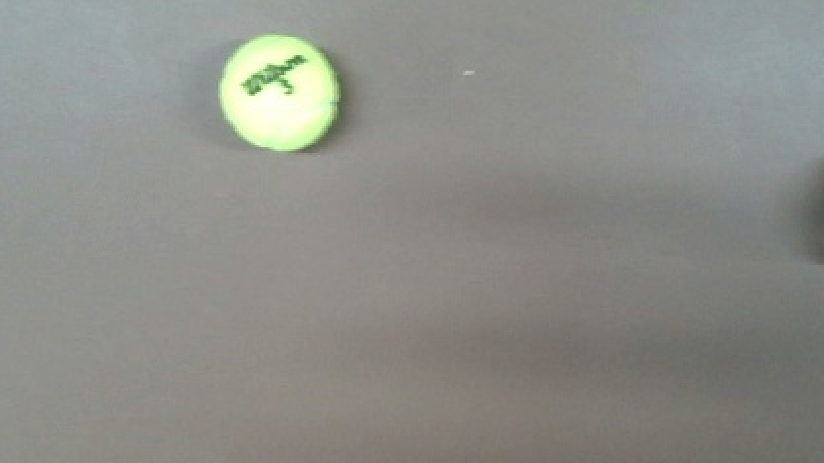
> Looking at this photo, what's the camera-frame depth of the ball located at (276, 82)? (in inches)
It's roughly 17.9 in from the lens.
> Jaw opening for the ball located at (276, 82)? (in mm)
Best guess: 69 mm.
